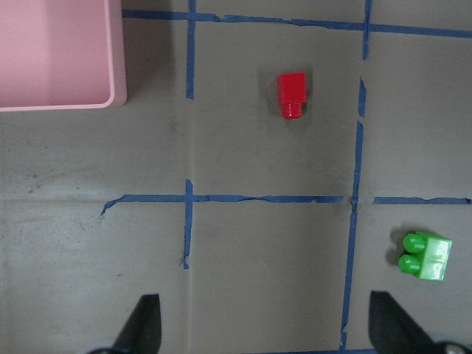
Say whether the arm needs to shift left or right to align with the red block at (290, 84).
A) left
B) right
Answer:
B
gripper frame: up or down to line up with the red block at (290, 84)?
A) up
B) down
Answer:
A
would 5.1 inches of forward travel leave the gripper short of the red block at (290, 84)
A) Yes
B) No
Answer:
A
